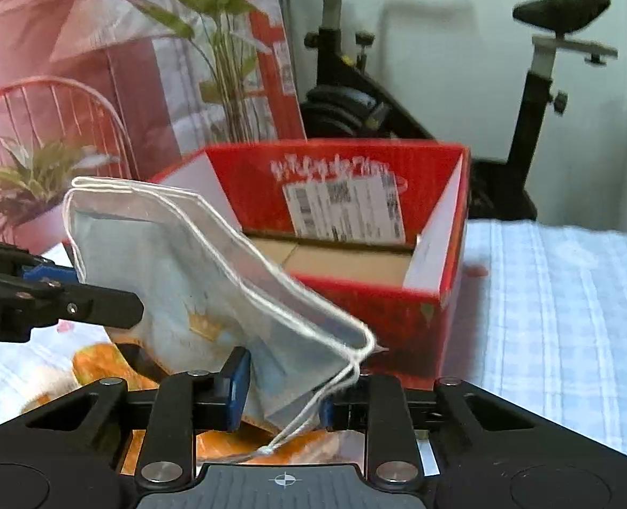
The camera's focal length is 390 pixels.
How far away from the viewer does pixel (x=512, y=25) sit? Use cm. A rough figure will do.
Somewhere near 90cm.
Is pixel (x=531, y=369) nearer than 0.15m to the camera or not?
No
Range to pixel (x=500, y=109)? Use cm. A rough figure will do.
I'd estimate 105cm.
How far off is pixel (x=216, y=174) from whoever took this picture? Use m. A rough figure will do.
Looks like 0.47m.
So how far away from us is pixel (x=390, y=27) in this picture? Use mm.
Depth: 1140mm.
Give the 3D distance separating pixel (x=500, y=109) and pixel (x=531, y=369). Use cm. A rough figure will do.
Estimated: 102cm.
